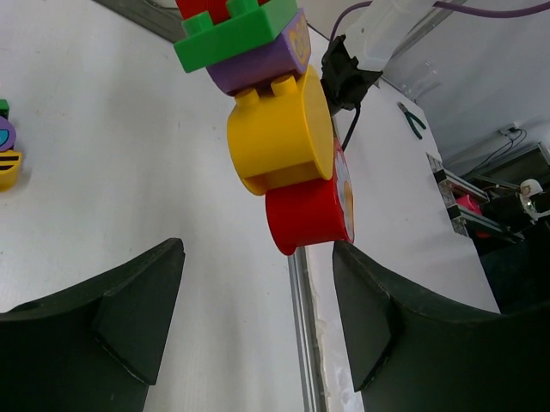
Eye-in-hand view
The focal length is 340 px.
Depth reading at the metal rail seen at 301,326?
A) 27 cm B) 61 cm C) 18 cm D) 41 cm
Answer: D)
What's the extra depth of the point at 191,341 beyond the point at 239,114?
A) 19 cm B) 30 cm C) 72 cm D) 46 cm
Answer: A)
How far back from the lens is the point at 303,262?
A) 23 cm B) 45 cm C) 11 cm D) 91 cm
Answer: B)
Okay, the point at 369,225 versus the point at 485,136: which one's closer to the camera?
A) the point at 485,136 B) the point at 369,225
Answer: B)
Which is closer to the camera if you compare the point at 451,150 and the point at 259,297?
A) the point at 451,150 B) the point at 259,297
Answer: B)
